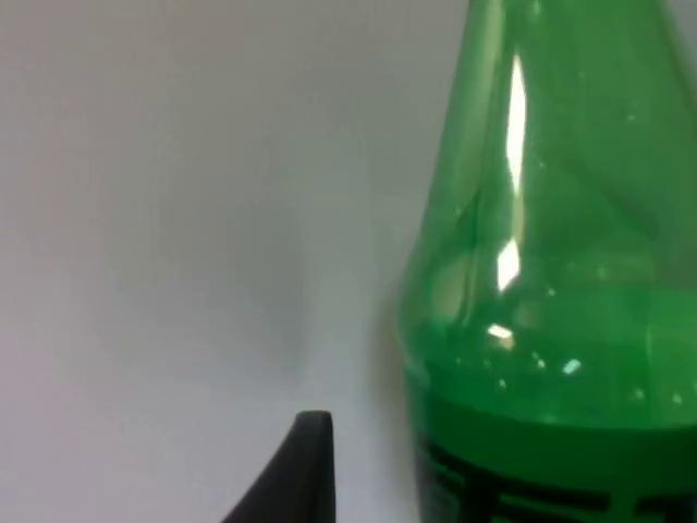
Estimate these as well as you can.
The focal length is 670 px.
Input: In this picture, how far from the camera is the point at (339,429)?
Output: That's 15.1 cm.
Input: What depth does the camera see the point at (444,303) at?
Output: Approximately 14.8 cm.
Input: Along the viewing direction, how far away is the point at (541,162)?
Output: The camera is 14.1 cm from the point at (541,162).
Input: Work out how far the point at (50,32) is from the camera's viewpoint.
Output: That's 13.0 cm.
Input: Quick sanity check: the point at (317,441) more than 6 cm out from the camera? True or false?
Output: true
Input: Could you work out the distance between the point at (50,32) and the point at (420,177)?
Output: About 7.8 cm, straight-line.
